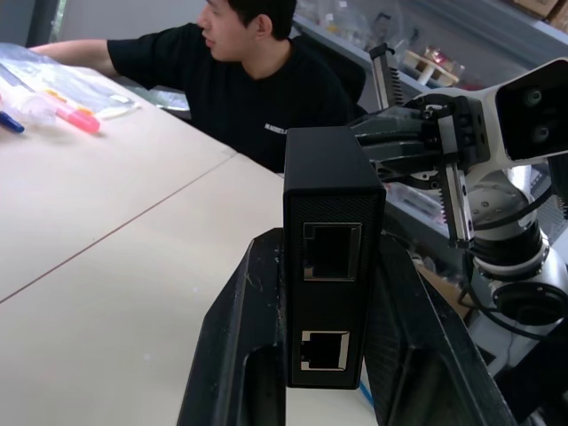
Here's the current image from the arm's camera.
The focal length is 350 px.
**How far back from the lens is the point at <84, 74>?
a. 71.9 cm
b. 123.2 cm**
a. 71.9 cm

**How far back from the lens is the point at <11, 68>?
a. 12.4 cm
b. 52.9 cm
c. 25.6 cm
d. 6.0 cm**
b. 52.9 cm

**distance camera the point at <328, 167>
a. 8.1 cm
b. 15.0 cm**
a. 8.1 cm

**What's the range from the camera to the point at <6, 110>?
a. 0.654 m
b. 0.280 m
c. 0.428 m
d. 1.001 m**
c. 0.428 m

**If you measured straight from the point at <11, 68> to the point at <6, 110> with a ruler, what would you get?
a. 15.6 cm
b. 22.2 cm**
a. 15.6 cm

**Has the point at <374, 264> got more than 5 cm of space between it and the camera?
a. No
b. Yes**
b. Yes

